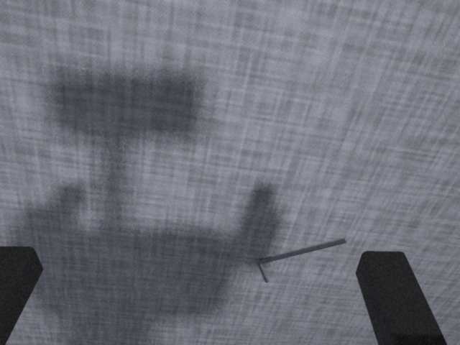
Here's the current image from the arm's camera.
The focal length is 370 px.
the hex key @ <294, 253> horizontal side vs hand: right
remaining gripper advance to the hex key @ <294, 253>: 5.2 in
